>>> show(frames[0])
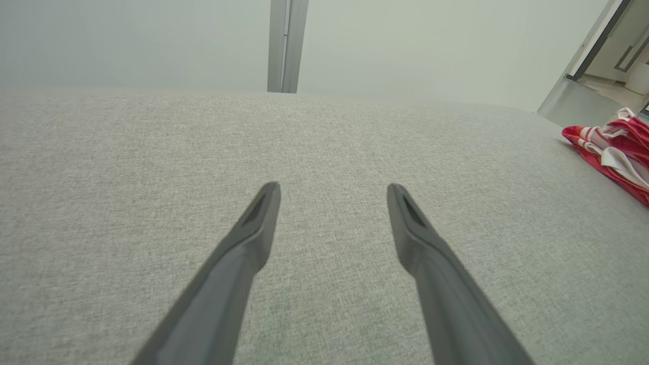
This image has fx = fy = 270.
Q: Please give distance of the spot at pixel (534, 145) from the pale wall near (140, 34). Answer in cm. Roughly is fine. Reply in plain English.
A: approx 73 centimeters
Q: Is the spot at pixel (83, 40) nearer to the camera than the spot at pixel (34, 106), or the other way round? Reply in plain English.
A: That's the spot at pixel (34, 106).
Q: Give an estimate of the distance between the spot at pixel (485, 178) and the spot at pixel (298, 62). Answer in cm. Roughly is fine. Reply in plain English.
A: Just about 52 centimeters.
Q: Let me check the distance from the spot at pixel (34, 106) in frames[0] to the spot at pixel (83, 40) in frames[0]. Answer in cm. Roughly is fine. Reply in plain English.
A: It's about 37 centimeters.
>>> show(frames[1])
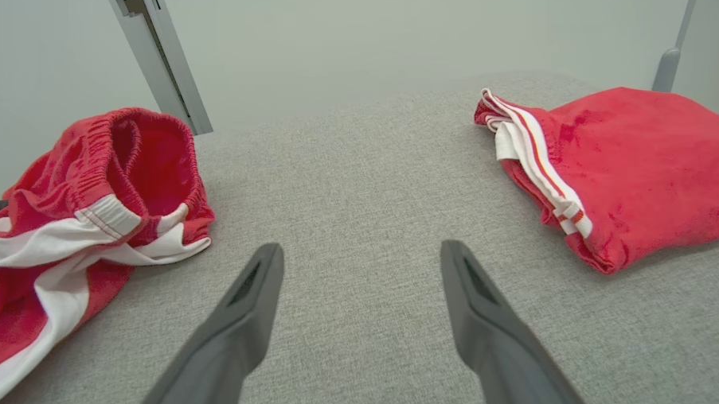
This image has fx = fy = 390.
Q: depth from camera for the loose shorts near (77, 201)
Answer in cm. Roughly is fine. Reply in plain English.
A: About 20 centimeters from the camera.
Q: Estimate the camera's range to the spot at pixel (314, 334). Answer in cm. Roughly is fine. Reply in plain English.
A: The depth is 20 centimeters.
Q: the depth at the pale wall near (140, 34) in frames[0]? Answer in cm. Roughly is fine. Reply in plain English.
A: Roughly 51 centimeters from the viewpoint.
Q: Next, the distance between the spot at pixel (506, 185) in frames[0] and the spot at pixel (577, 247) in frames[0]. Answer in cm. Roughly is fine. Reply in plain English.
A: Roughly 8 centimeters.
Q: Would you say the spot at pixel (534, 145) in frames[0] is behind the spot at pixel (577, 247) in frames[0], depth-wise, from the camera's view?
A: yes
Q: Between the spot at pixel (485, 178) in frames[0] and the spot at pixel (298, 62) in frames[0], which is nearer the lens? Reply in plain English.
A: That would be the spot at pixel (485, 178) in frames[0].
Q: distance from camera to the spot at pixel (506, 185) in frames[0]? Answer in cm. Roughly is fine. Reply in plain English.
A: Approximately 27 centimeters.
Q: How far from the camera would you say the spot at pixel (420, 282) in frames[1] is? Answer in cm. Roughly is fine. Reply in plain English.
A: Roughly 22 centimeters from the viewpoint.
